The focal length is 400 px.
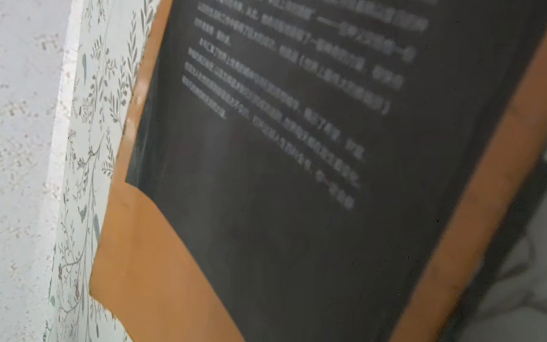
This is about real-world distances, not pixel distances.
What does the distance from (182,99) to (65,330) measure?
36.2cm

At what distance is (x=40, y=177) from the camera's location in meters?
0.457

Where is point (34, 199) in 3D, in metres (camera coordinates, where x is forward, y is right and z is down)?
(0.466, -0.283, 0.031)

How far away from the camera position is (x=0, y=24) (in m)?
0.365

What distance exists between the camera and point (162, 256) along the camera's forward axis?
16.8cm

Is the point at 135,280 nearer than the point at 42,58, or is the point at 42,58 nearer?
the point at 135,280

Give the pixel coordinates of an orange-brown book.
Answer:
(314, 90)

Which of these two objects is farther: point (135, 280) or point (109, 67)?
point (109, 67)

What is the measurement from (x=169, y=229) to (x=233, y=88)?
0.065m

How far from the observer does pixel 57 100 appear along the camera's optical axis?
0.425 metres

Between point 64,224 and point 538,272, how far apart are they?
17.07 inches

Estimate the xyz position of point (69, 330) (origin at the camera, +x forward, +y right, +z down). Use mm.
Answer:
(401, -205, 149)

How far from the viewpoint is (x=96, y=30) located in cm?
31.8

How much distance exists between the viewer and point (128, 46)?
26.4 cm

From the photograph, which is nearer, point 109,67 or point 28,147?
point 109,67

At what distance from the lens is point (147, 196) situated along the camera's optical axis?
180 millimetres

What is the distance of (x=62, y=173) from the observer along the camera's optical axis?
0.440m

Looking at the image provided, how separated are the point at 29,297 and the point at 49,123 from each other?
9.48 inches
